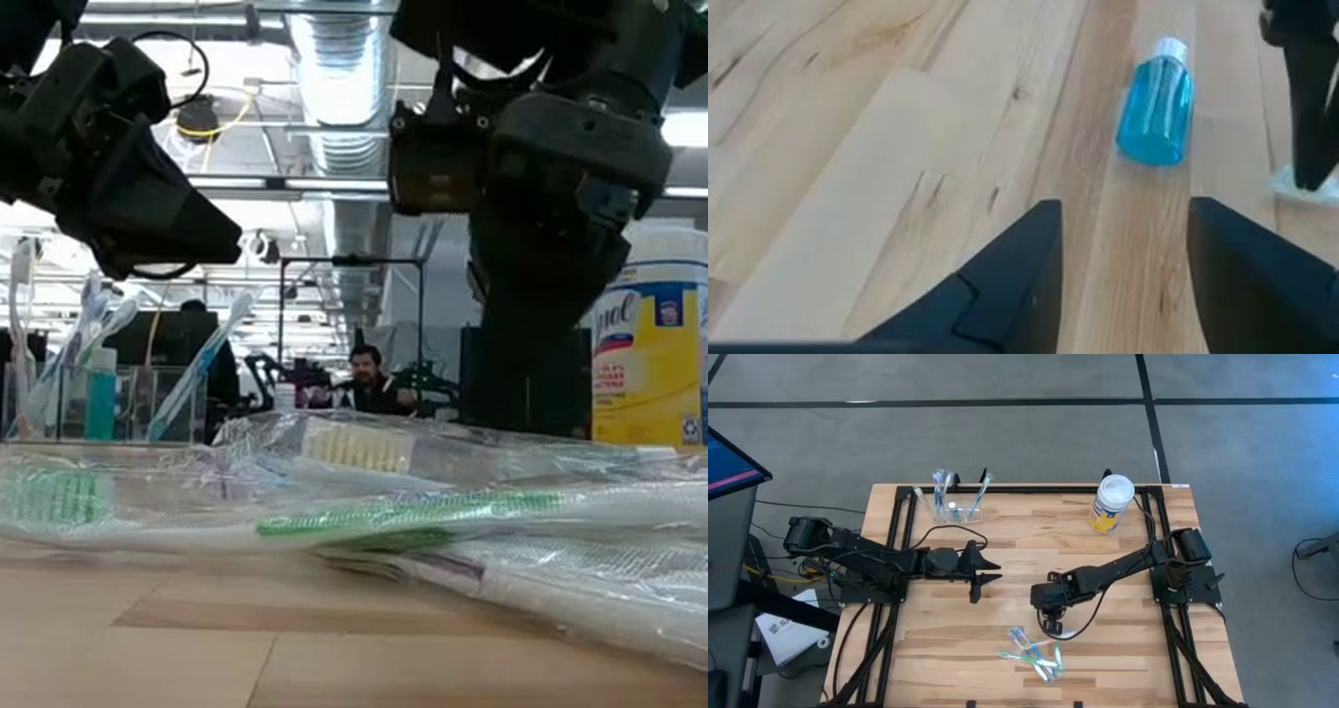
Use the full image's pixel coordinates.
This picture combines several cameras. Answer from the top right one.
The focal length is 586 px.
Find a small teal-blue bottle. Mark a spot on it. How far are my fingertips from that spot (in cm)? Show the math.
Where the fingertips would meet: pixel (1132, 221), depth ≈ 11.0 cm
Small teal-blue bottle: pixel (1155, 114), depth ≈ 31.0 cm
Forward = object depth - fingertip depth = 31.0 - 11.0 = 20.0 cm
Right of the fingertips ≈ 3.1 cm
Down from the fingertips ≈ -2.1 cm
Straight-line distance = √(forward² + right² + down²) = √(20.0² + 3.1² + (-2.1)²) = 20.3 cm
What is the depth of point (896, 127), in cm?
30.1
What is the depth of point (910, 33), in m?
0.360
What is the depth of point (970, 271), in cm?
7.5
